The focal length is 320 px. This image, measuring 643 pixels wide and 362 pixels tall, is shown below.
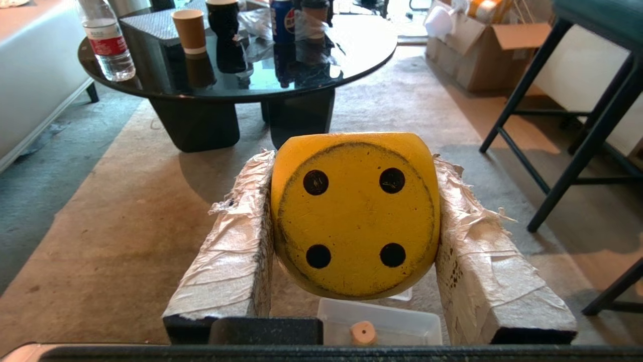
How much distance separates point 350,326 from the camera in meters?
0.763

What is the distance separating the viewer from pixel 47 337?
74.9 cm

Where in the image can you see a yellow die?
(354, 215)

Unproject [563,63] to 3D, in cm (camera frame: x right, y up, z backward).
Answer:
(105.8, 53.6, -140.0)

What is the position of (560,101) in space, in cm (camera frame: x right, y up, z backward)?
(108.3, 38.6, -145.6)

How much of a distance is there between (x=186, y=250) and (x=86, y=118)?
96.3 centimetres

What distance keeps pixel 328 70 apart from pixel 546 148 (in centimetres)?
106.2

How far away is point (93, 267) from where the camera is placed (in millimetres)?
888

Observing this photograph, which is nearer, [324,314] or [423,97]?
[324,314]

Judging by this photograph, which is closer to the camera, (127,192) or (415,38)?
(127,192)

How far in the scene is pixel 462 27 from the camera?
1.570 metres

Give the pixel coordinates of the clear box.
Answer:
(407, 322)

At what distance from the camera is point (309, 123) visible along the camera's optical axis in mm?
1049

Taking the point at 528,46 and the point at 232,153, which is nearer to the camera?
the point at 232,153

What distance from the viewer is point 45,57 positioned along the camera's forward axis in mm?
1126

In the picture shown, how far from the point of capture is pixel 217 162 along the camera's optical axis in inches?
48.18

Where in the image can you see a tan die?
[363,333]

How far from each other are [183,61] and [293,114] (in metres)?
0.364

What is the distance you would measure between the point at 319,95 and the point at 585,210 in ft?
3.170

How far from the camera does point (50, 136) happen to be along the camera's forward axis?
52.28 inches
